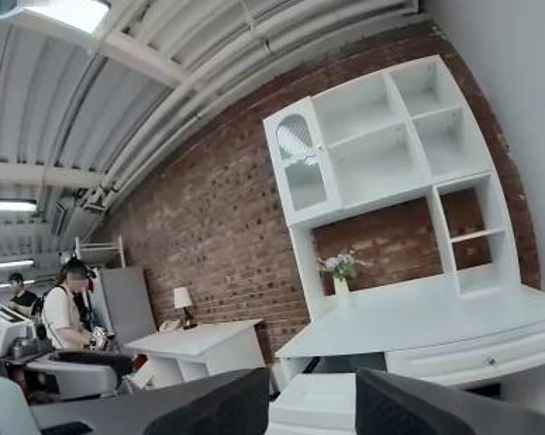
- distance from camera to the surface at 202,210: 1885 millimetres
- camera range to the surface at 303,96: 1497 millimetres
- estimated depth of the surface at 385,282: 1065 millimetres
- the surface at 272,289 observed depth: 1451 millimetres
